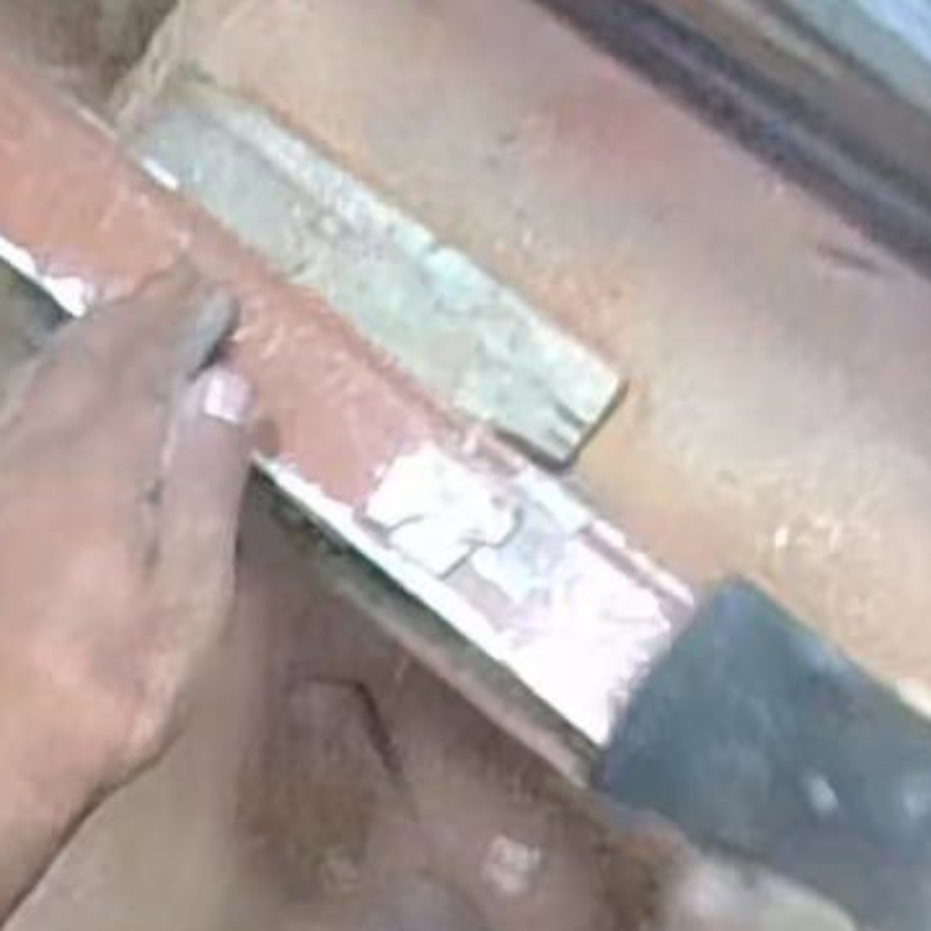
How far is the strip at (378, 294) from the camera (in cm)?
61.3
